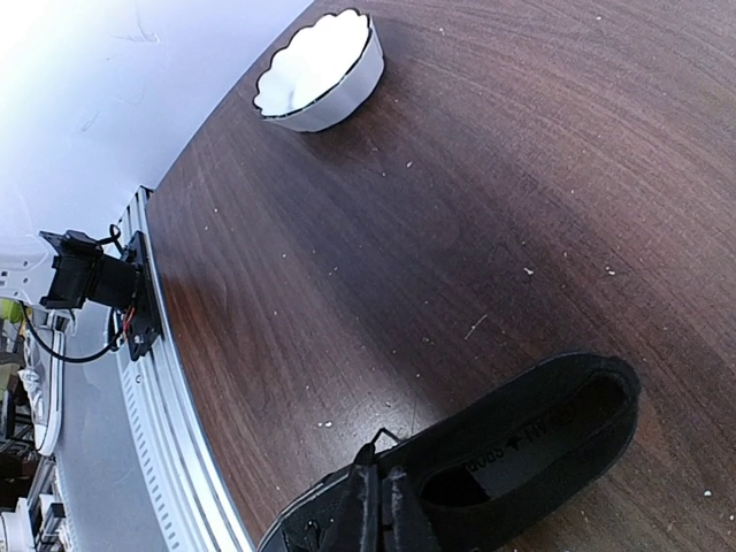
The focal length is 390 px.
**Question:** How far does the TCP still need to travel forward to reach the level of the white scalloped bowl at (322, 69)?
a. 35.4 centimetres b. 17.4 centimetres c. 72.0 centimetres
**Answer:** a. 35.4 centimetres

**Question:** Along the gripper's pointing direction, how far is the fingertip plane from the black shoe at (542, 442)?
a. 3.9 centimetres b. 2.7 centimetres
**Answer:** a. 3.9 centimetres

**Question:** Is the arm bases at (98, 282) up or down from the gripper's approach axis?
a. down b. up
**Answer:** a. down

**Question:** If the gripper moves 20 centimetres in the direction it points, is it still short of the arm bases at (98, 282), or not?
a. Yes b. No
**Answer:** a. Yes

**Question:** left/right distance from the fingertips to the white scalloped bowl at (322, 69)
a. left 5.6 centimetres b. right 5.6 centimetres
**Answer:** a. left 5.6 centimetres

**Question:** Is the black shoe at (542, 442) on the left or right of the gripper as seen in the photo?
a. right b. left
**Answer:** a. right

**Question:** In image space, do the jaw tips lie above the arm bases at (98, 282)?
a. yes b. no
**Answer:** b. no

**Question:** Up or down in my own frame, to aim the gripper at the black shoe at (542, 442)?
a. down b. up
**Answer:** a. down

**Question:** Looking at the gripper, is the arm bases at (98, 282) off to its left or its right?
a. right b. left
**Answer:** b. left

